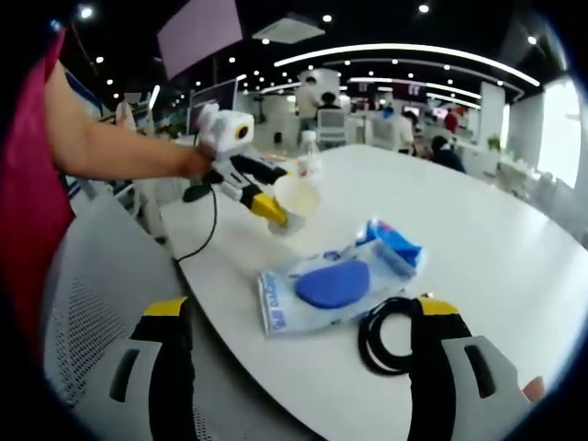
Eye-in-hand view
Input: what is distance of the surface at column 324, row 322 to the camera
Use cm. A rough figure will do.
Output: The depth of the surface at column 324, row 322 is 21 cm.
Input: Nearer to camera: the surface at column 411, row 137, or the surface at column 344, row 113?
Output: Between the surface at column 344, row 113 and the surface at column 411, row 137, the nearer to the camera turns out to be the surface at column 411, row 137.
Input: Which object lies further away from the lens, the surface at column 336, row 82 or the surface at column 445, row 310?
Output: Of the surface at column 336, row 82 and the surface at column 445, row 310, the more distant from the viewpoint is the surface at column 336, row 82.
Input: Compute the norm of the vector from the surface at column 336, row 82 to the surface at column 411, row 137. Use cm. A rough figure will do.
Output: The surface at column 411, row 137 lies at a distance from the surface at column 336, row 82 of about 355 cm.
Input: Estimate the camera's range to the surface at column 381, row 372. Use cm. A rough figure will do.
Output: The camera sees the surface at column 381, row 372 at a depth of 15 cm.
